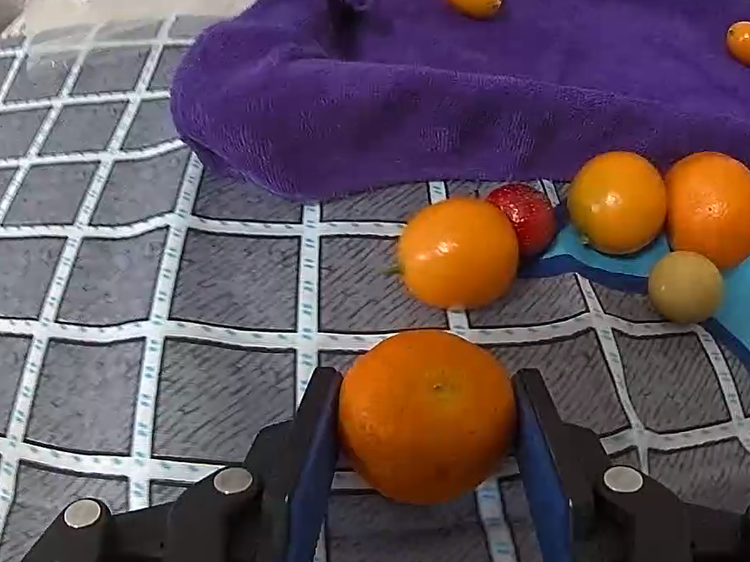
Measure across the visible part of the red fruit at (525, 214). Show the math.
Physical size ≈ 2.3 cm
Opposite edges: (507, 183), (546, 248)
Size in pixels = √((546 - 507)² + (248 - 183)²) = 76 px
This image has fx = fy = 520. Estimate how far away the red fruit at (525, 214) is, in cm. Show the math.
Distance from the camera = focal length · physical size / size in pixels = 520 · 2.3 / 76 = 15.7 cm
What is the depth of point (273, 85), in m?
0.142
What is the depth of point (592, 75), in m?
0.235
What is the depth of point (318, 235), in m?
0.159
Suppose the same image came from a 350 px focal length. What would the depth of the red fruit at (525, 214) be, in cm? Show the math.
Distance from the camera = focal length · physical size / size in pixels = 350 · 2.3 / 76 = 10.6 cm
